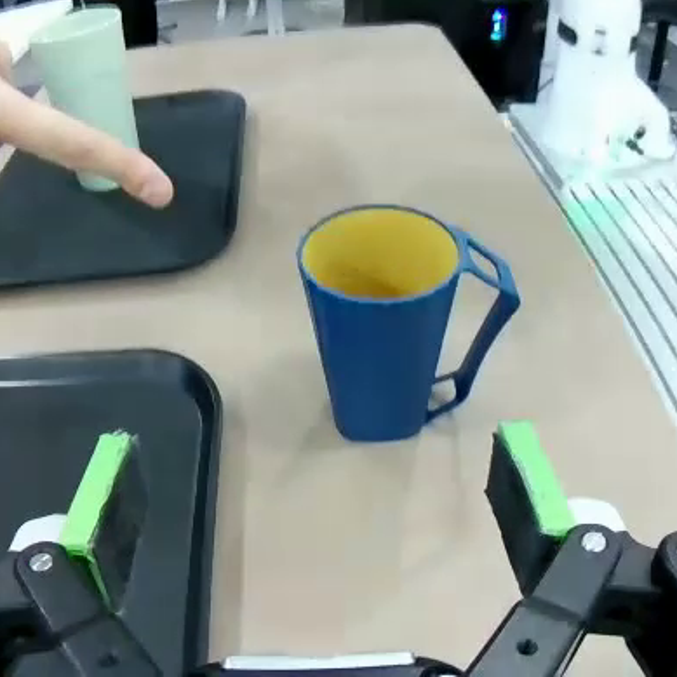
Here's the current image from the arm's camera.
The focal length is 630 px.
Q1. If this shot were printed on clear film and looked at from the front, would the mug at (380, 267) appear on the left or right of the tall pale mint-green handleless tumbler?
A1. right

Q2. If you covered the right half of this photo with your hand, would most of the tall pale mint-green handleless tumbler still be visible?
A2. yes

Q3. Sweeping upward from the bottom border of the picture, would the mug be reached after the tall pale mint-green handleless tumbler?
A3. no

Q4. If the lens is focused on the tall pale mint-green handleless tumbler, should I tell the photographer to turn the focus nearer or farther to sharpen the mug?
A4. nearer

